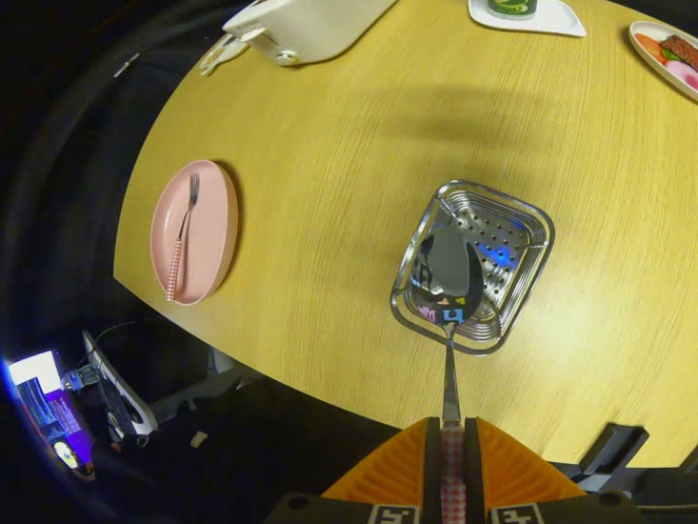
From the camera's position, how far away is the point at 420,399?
0.881 feet

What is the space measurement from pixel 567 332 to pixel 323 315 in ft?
0.764

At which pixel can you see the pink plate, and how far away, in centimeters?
(212, 232), 38.6 centimeters

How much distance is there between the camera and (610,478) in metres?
0.162

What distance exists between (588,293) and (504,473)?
204mm

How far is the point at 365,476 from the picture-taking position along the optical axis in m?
0.083

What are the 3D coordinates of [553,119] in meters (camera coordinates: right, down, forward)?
(0.167, -0.160, 0.213)

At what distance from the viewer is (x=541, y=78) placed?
8.60 inches

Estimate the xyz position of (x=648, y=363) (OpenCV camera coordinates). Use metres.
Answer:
(0.260, 0.100, 0.167)

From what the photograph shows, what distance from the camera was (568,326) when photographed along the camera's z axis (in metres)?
0.206

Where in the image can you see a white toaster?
(320, 9)

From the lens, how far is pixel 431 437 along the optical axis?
4.11 inches

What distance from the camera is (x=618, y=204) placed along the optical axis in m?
0.186

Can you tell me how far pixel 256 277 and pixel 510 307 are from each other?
0.275 m

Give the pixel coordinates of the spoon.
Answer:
[448, 275]

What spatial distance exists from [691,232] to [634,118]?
141 mm

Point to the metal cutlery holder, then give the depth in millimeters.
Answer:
(527, 223), 221 millimeters

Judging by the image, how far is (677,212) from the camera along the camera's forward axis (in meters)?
0.157

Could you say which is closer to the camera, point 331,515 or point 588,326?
point 331,515
